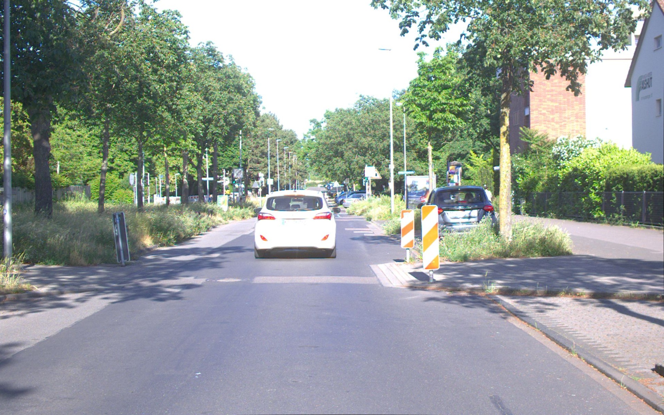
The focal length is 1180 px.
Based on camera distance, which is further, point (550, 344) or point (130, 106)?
point (130, 106)

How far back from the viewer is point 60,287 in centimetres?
1835

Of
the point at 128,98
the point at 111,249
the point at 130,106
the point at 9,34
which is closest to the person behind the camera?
the point at 9,34

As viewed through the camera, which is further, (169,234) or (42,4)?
(169,234)

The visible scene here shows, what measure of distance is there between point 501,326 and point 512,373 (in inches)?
139

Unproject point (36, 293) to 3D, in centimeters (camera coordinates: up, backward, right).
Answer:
(-134, -1769, -437)

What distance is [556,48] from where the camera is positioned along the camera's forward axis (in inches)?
912

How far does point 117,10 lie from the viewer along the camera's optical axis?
1279 inches

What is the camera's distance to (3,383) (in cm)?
939

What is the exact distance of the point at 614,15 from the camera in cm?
2239

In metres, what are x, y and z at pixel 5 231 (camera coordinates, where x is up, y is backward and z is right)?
(-0.58, -24.75, -6.77)

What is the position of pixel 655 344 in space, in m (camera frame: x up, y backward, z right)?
(-1.37, -11.56, 3.18)

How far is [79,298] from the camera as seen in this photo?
55.4ft

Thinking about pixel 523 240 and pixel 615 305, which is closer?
pixel 615 305

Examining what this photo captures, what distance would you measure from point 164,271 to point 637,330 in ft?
37.4

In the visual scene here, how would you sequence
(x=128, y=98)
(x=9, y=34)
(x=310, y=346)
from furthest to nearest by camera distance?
1. (x=128, y=98)
2. (x=9, y=34)
3. (x=310, y=346)

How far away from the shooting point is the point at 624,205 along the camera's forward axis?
38.9 m

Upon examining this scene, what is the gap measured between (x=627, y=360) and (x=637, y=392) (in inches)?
56.9

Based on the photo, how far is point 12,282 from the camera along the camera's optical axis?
59.3ft

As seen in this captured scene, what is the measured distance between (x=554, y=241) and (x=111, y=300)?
10739 mm

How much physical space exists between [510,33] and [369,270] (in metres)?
5.08

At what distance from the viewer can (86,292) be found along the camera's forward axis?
18.0 metres

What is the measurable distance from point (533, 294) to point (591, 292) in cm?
95
